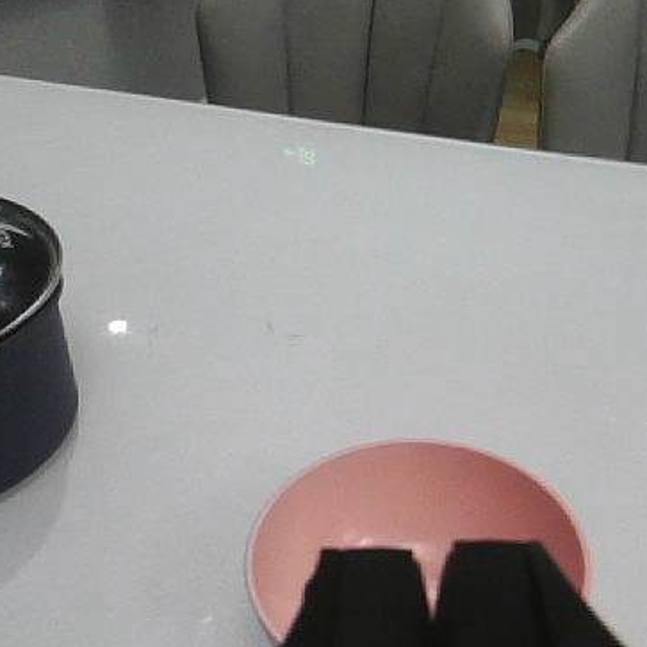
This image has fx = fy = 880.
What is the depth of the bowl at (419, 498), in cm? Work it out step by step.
Actual size: about 13.3 cm
Edge pixels: (249, 553), (564, 504)
Size in pixels = sqrt((564 - 249)^2 + (553 - 504)^2) = 319 px
Distance from the camera = focal length * actual size / size in pixels = 880 * 13.3 / 319 = 36.7 cm
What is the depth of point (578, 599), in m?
0.10
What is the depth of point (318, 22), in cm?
132.9
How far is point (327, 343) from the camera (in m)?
0.58
